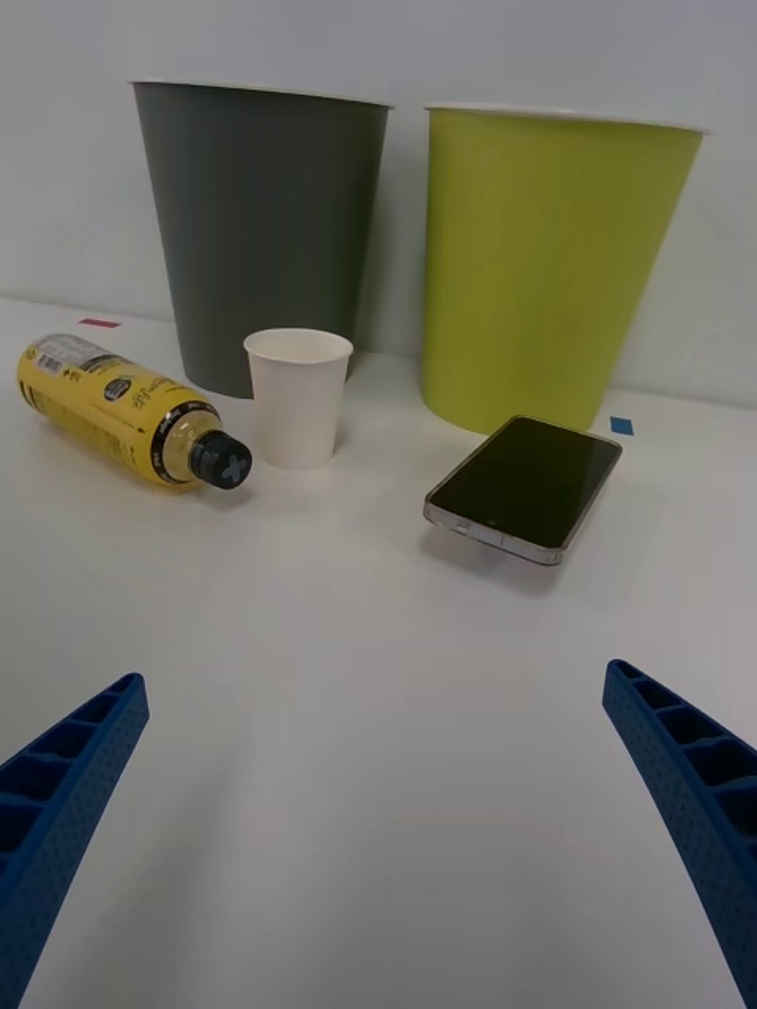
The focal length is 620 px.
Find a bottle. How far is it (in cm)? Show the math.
Location: (120, 407)
Edge pixels: (112, 460), (155, 374)
Apparent size = √((155 − 112)² + (460 − 374)²) = 96 px
Physical size ≈ 6.1 cm
Distance from the camera = focal length × physical size ÷ apparent size = 620 × 6.1 ÷ 96 = 39.4 cm
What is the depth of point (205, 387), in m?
0.550
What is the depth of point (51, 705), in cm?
24.9
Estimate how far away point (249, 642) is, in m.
0.289
